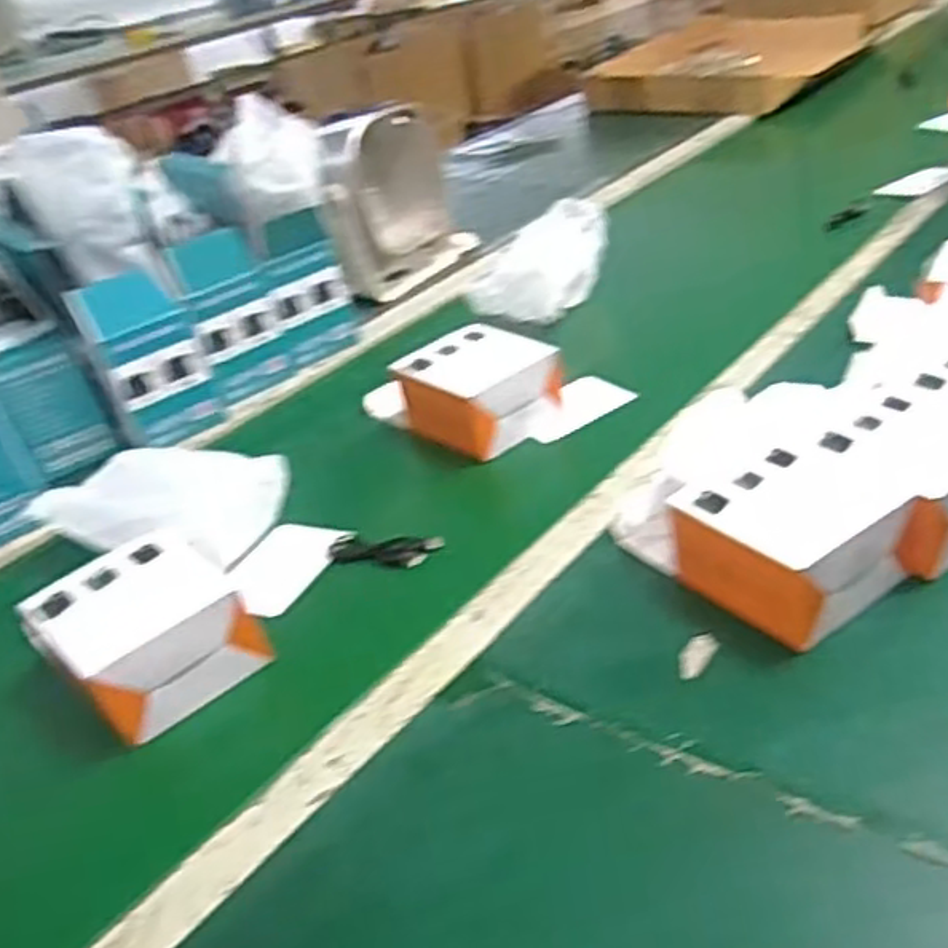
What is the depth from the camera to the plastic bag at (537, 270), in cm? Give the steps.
Opposite edges: (479, 316), (597, 203)
Actual span across the view ≈ 17.7 cm
Apparent span = √((597 − 479)² + (316 − 203)²) = 163 px
Focal length ≈ 930 px
Depth = focal length × actual span / apparent span = 930 × 17.7 / 163 = 101.0 cm
